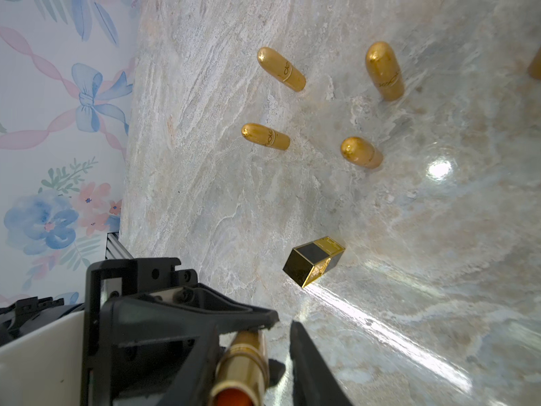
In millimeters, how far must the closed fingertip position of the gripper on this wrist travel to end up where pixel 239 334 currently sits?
19

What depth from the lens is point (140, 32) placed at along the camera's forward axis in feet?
1.65

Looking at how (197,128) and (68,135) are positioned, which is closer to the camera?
(197,128)

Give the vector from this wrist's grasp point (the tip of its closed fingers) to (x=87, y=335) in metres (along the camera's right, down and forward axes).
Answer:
(-0.089, 0.013, 0.016)

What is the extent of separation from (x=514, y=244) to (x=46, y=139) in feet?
2.47

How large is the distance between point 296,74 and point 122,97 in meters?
0.54

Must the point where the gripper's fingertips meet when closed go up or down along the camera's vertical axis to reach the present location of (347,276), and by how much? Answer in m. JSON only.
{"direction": "down", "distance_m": 0.021}

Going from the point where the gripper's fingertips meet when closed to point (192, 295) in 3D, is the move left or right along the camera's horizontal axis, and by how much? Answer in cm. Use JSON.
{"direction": "left", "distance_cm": 4.8}

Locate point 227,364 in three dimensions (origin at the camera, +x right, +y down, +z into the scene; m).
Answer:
(-0.016, 0.055, 0.083)

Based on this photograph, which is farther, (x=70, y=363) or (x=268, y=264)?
(x=268, y=264)

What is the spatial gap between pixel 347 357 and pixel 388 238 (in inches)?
4.90

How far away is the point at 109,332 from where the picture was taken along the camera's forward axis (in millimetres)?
105

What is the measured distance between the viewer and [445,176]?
193 millimetres

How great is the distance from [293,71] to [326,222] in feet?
0.50

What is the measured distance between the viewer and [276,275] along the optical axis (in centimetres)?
29.3

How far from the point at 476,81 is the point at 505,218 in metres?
0.10

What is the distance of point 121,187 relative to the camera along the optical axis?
0.62 metres

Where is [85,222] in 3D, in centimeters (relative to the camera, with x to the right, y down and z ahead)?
(-49.4, 4.9, 57.7)

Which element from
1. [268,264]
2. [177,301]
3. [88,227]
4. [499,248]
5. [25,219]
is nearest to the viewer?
[177,301]

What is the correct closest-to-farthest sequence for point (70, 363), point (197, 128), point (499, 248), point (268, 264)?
point (70, 363)
point (499, 248)
point (268, 264)
point (197, 128)

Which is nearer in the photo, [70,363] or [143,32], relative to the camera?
[70,363]

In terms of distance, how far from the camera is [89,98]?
1.696ft

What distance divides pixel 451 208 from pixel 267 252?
0.19 m

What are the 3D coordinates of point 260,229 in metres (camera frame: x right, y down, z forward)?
(-0.016, 0.034, 0.307)

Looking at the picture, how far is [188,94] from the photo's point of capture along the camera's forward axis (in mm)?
397

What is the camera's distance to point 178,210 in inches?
16.58

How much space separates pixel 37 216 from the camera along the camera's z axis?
1.630 feet
